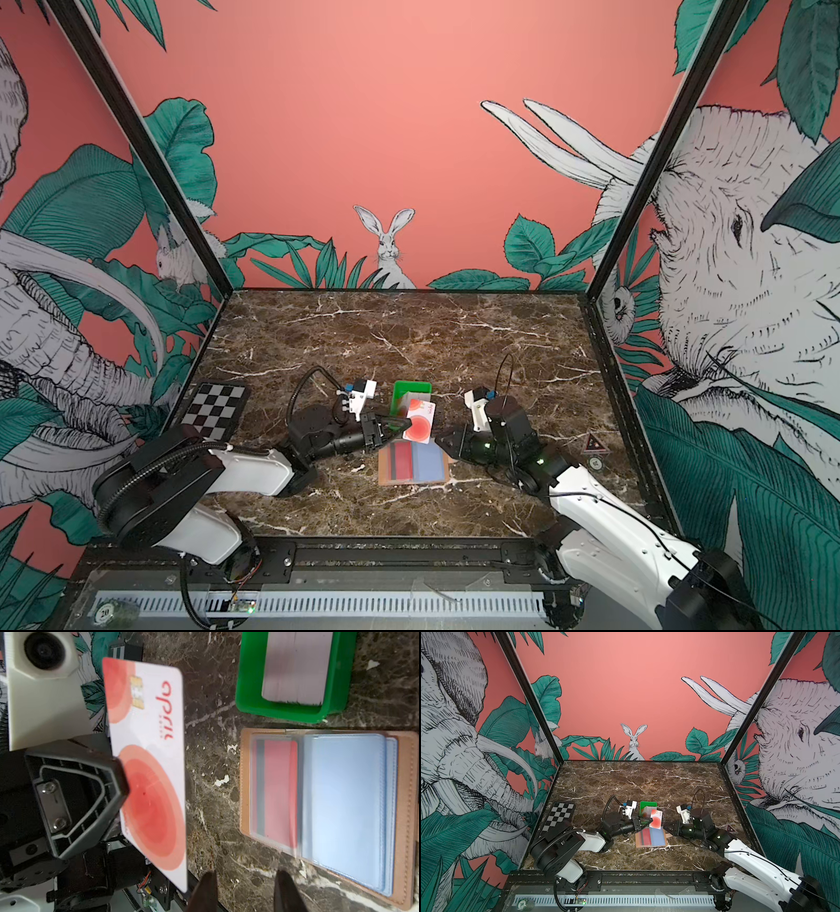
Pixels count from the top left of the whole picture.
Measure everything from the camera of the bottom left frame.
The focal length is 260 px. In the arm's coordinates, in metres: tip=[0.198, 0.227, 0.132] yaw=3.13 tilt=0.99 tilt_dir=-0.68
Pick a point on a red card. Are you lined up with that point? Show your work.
Red card: pixel (279, 790)
Spot straight below the gripper: (377, 831)
Error right in the picture: about -0.079 m
Error up in the picture: about 0.018 m
Picture right, in the arm's axes = (cos(yaw), sin(yaw)) = (cos(3.13), sin(3.13)) = (-1.000, 0.012)
Picture up, in the arm's axes = (-sin(yaw), cos(yaw)) = (-0.012, -1.000)
Move = error right * picture right + error up * picture up = -0.079 * (-1.000, 0.012) + 0.018 * (-0.012, -1.000) = (0.079, -0.019) m
Goal = tip + move = (0.198, 0.227) + (0.079, -0.019) = (0.277, 0.208) m
Distance to move = sqrt(0.079^2 + (-0.019)^2) = 0.081 m
Lined up (within 0.02 m)? 0.081 >= 0.02, so no
